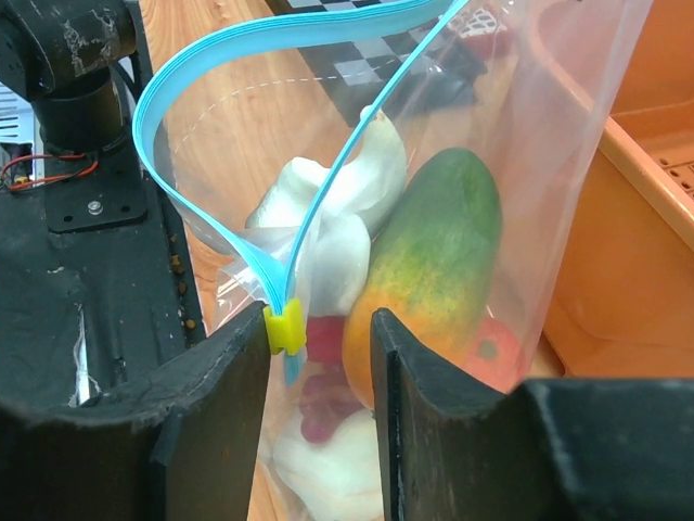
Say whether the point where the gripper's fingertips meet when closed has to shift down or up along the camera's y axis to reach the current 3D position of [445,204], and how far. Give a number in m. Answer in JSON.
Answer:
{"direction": "up", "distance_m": 0.041}

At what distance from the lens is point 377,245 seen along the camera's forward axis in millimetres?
197

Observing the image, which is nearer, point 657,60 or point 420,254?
point 420,254

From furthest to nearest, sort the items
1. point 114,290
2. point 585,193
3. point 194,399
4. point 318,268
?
1. point 114,290
2. point 585,193
3. point 318,268
4. point 194,399

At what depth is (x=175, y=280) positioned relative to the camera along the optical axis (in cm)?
33.2

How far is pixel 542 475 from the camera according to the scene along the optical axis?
1.27 inches

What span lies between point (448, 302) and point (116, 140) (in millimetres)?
323

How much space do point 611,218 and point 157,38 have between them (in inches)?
18.91

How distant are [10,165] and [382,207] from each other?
0.33 meters

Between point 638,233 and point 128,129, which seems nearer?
point 638,233

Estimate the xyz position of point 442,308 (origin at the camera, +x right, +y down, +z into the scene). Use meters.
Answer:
(0.038, 0.019, 0.187)

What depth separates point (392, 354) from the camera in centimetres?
10.2

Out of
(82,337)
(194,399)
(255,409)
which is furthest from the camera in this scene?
(82,337)

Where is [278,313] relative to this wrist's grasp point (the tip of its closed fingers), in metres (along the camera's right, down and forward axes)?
(-0.012, -0.002, -0.011)

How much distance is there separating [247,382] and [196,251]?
25.5 cm

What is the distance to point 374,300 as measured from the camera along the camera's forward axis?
18.4 centimetres

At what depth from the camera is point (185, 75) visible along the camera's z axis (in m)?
0.16

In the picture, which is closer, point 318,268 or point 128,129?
point 318,268

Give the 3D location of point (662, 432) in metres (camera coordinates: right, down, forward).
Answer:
(0.022, 0.012, 0.032)

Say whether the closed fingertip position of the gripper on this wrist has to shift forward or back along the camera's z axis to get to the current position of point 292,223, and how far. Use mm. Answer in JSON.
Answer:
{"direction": "forward", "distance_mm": 44}

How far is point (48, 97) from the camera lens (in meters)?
0.32

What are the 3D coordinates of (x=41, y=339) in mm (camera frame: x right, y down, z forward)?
(-194, 50, 290)

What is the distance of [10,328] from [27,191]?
0.12 m

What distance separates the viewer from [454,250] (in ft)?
0.64

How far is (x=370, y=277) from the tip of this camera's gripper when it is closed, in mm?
45

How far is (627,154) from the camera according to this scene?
8.67 inches
